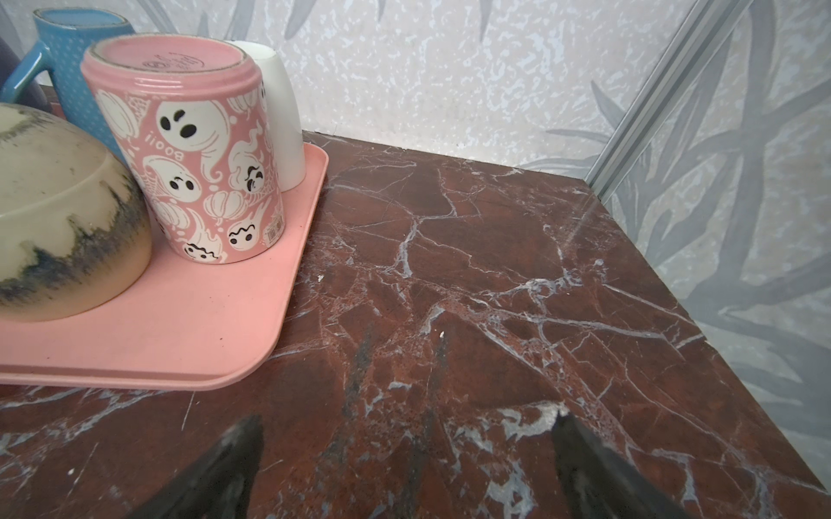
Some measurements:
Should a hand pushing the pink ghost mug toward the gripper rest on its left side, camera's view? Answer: Yes
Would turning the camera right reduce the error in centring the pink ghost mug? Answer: No
